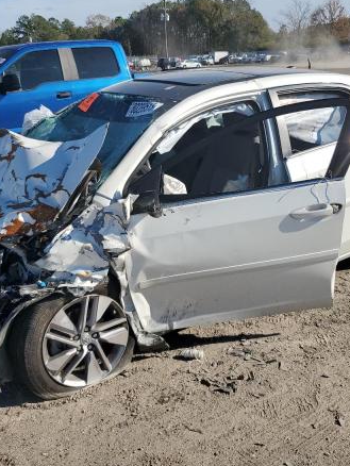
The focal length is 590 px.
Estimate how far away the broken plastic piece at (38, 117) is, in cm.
529.7
